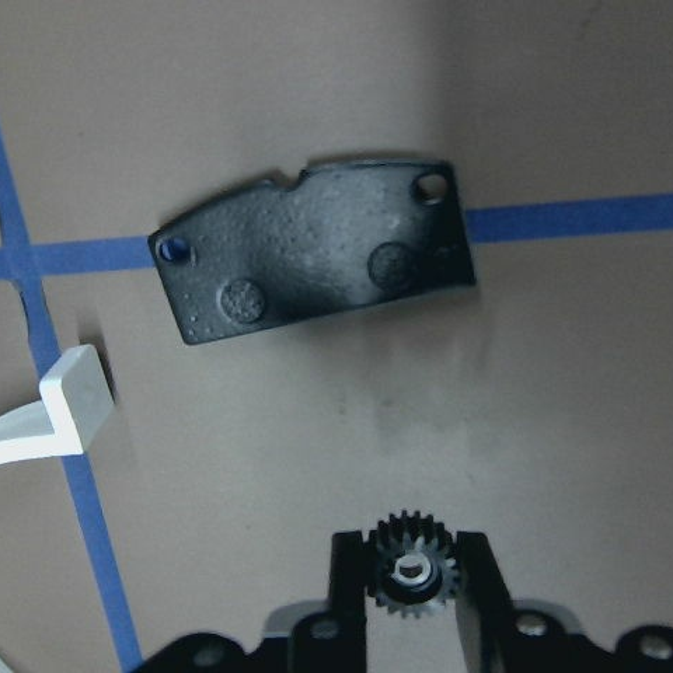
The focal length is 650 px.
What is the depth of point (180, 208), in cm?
18.8
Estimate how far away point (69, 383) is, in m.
0.19
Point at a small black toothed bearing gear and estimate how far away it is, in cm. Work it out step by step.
Location: (415, 575)
Opposite edges: (373, 565), (456, 565)
Apparent span = 456 - 373 = 83 px
True span: about 1.8 cm
Depth = focal length * true span / apparent span = 650 * 1.8 / 83 = 14.1 cm
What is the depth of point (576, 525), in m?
0.21
